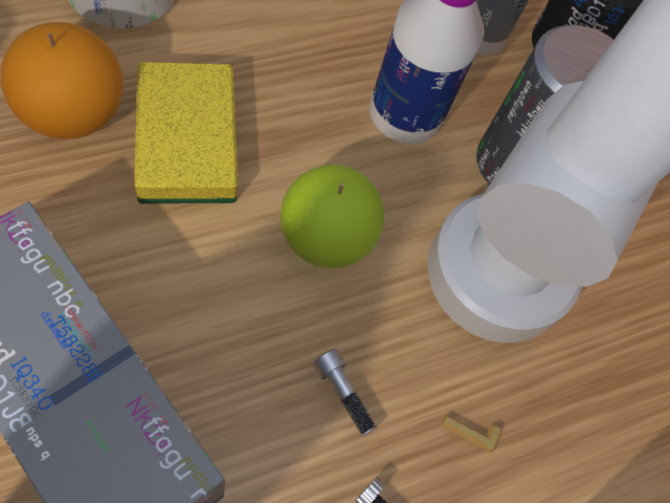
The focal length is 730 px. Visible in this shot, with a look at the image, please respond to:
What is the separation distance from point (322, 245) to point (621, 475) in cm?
24.3

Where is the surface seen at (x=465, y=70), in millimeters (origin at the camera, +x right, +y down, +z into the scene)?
(88, -122, 492)

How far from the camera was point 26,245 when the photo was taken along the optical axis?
1.318 feet

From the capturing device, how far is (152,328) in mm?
464

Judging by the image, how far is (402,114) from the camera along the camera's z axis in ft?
1.727

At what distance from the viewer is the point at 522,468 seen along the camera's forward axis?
0.461 metres

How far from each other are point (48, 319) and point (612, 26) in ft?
1.456

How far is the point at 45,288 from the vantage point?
39.3 cm

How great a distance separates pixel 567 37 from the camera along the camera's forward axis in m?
0.459

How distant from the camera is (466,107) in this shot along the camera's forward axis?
57.9cm

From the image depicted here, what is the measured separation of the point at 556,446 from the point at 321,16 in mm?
376

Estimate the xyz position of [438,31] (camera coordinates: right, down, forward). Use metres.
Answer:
(0.065, -0.138, 0.459)

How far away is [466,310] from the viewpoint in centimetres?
47.2

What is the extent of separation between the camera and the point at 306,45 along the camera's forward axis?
22.91 inches

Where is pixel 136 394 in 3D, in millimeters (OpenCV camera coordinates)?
(-102, 74, 376)

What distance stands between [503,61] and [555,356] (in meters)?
0.255
